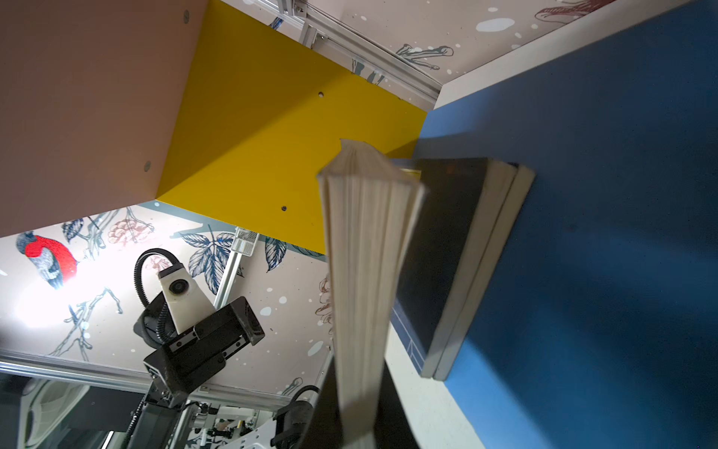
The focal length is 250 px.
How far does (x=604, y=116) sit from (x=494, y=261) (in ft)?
0.270

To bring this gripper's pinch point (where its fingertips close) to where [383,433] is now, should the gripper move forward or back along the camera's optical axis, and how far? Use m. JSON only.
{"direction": "back", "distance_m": 0.033}

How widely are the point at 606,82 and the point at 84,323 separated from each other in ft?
3.551

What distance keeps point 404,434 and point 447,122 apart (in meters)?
0.255

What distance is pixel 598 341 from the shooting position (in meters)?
0.096

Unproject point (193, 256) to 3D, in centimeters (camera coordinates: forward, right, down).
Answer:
(70.0, -45.7, 9.2)

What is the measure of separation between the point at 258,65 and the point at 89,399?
43.88 inches

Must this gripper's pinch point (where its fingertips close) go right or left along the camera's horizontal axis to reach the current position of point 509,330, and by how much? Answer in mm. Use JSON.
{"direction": "right", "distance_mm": 80}

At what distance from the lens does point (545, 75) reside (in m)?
0.158

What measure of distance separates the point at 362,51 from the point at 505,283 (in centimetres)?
65.8

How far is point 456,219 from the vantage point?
0.155 meters

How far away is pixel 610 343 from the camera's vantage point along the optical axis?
93 millimetres

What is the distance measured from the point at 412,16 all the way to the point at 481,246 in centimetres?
51.6

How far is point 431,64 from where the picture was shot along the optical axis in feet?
1.996

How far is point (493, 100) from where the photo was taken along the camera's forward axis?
7.85 inches

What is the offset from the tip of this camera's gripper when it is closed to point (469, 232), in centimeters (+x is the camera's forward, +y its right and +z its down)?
(4.8, 6.4, -4.4)

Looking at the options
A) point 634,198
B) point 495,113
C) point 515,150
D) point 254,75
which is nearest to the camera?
point 634,198

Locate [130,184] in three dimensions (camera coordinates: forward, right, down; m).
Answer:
(0.219, -0.198, -0.029)

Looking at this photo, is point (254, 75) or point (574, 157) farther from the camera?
point (254, 75)

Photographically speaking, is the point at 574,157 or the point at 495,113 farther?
the point at 495,113

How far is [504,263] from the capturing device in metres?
0.145

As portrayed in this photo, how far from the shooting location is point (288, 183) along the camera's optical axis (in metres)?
0.293

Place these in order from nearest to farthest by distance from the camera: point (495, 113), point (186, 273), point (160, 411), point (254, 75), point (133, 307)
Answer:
point (495, 113) → point (254, 75) → point (186, 273) → point (160, 411) → point (133, 307)

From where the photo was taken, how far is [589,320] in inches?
3.98

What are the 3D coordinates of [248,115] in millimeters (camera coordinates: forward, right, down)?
(272, -118, -106)

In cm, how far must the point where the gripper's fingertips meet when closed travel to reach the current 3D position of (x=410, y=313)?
9.4

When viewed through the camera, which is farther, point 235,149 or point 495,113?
point 235,149
